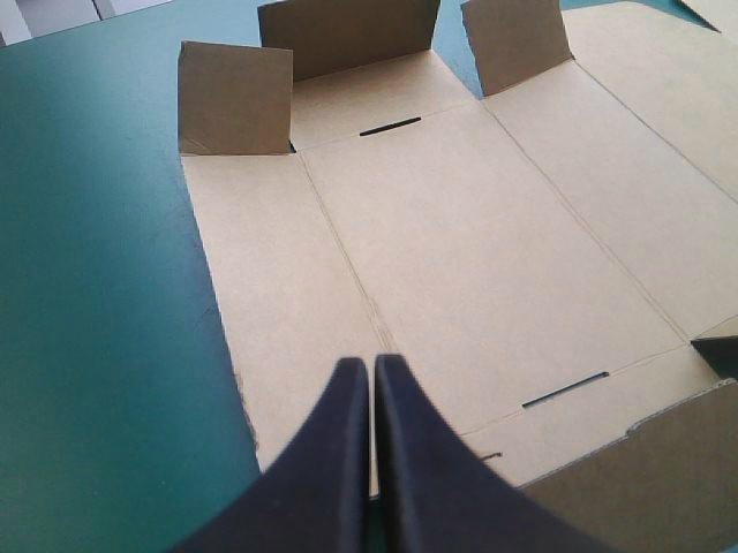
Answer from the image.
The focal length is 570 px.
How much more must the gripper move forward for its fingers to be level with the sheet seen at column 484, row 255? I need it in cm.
28.5
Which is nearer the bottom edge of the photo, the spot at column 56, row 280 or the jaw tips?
the jaw tips
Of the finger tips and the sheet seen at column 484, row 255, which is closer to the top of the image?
the sheet seen at column 484, row 255
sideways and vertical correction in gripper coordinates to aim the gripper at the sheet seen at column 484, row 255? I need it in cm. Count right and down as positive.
(+8.9, +8.0)
